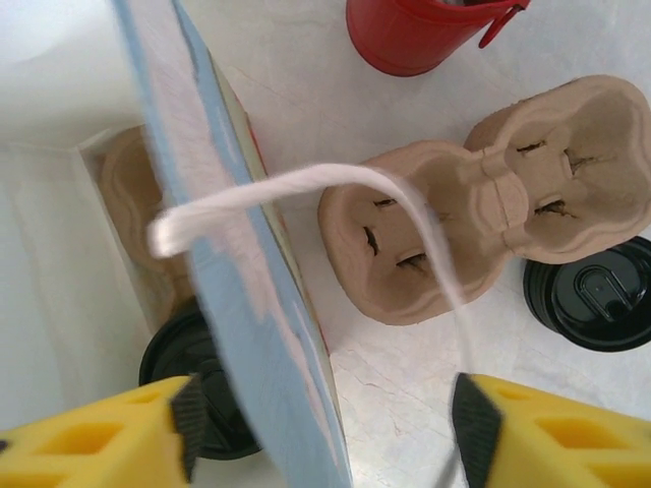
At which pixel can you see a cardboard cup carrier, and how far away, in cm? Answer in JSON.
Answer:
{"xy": [478, 203], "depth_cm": 24.2}

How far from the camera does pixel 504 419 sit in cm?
6.7

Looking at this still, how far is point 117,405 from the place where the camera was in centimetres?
7.5

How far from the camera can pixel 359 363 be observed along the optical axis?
343 millimetres

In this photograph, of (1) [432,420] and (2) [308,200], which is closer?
(2) [308,200]

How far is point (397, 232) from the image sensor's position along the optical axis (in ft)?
0.92

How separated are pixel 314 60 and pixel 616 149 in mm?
217

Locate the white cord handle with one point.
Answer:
(305, 185)

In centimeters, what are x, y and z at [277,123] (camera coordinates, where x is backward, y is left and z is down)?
(-31.0, 3.4, -9.5)

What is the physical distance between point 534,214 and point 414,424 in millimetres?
208

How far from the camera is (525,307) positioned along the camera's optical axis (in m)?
0.35

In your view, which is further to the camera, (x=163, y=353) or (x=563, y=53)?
(x=563, y=53)

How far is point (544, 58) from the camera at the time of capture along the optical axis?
1.051 ft

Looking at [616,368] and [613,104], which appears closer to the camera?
[613,104]

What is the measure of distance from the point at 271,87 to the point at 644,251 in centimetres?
29.8

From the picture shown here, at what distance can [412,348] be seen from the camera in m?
0.35

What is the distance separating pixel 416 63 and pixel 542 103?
0.304ft

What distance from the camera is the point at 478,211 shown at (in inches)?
9.57

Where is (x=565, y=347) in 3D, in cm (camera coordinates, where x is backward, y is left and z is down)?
(-35.8, -22.1, 9.2)
